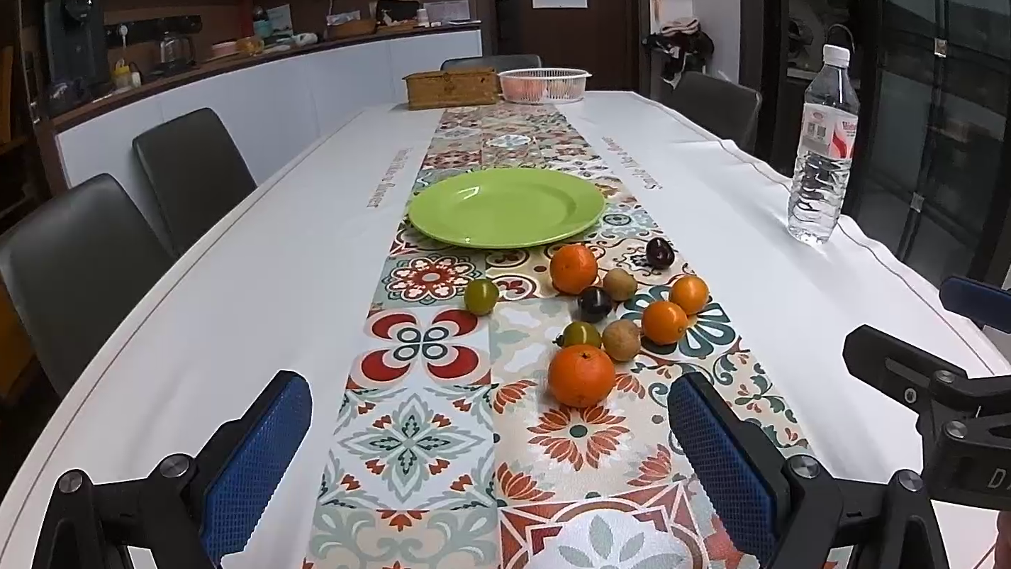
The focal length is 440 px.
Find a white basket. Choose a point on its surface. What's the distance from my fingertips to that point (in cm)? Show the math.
Where the fingertips would meet: at (489, 364), depth ≈ 13.1 cm
White basket: at (544, 85), depth ≈ 112.7 cm
Ahead = object depth - fingertip depth = 112.7 - 13.1 = 99.6 cm
Right of the fingertips ≈ 14.9 cm
Down from the fingertips ≈ -48.6 cm
Straight-line distance = √(ahead² + right² + down²) = √(99.6² + 14.9² + (-48.6)²) = 111.8 cm
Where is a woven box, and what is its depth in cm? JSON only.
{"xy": [451, 87], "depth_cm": 115.3}
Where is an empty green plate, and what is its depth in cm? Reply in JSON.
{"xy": [505, 206], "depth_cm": 51.8}
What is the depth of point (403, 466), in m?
0.22
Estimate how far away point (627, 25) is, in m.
2.32
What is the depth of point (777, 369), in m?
0.25
